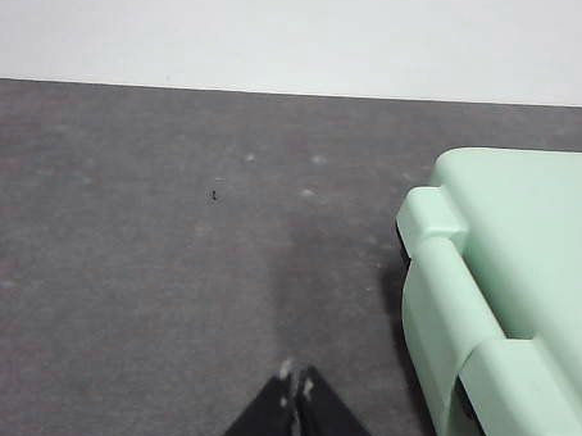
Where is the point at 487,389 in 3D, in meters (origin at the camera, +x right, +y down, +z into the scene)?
(0.067, 0.058, 0.195)

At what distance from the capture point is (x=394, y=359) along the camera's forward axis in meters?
0.307

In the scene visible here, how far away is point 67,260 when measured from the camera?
1.199 ft

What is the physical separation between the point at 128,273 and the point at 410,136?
34.8cm

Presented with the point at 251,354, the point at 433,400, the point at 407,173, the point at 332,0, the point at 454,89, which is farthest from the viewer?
the point at 454,89

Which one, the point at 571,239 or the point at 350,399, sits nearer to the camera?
the point at 571,239

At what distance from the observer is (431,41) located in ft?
2.254

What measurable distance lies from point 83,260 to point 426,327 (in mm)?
220

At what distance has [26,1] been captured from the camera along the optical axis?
2.082ft

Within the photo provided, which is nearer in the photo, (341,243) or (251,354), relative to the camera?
(251,354)

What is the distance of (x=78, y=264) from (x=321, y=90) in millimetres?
423

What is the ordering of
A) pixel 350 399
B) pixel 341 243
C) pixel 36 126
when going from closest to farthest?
pixel 350 399 < pixel 341 243 < pixel 36 126

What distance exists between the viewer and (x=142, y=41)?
0.664 m

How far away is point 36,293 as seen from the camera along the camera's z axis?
33.5 centimetres

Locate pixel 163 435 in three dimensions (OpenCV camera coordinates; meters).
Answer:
(-0.056, 0.096, 0.254)

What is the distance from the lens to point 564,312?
0.209m

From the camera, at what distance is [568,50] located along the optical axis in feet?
2.304

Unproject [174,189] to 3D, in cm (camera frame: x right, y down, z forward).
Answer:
(-9.1, -2.3, 46.2)

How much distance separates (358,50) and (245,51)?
130mm

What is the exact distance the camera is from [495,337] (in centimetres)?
21.3

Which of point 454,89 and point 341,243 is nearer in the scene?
point 341,243

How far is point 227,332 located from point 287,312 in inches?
1.53

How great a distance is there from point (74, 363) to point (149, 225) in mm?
140
